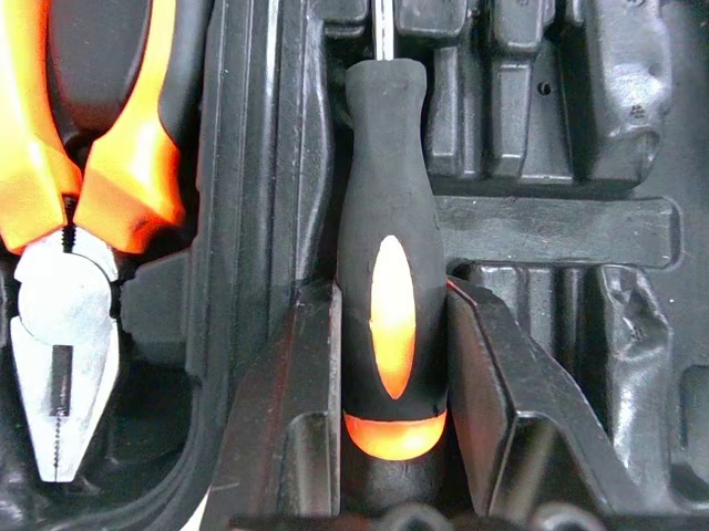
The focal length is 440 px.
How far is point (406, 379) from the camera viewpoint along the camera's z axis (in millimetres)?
80

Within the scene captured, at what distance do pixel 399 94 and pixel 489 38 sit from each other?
0.109 feet

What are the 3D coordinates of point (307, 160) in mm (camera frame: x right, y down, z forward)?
(-10, -23, 94)

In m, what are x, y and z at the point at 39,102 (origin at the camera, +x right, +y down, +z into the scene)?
(-0.067, -0.036, 0.093)

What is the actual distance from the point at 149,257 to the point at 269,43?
0.178 ft

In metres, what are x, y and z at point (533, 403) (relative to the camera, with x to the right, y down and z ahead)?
(0.024, 0.018, 0.058)

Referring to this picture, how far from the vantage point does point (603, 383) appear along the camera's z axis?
0.093 meters

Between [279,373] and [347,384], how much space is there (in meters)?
0.022

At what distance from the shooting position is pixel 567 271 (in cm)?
10.1

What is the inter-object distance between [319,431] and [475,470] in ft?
0.092

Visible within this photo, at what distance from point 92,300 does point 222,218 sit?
0.032m

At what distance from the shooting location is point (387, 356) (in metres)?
0.079

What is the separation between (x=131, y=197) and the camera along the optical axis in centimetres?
8.9

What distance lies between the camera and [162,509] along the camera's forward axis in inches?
3.48

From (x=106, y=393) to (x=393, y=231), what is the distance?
6.7 cm

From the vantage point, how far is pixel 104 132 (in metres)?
0.092

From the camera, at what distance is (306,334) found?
0.069 metres

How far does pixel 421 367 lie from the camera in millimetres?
80
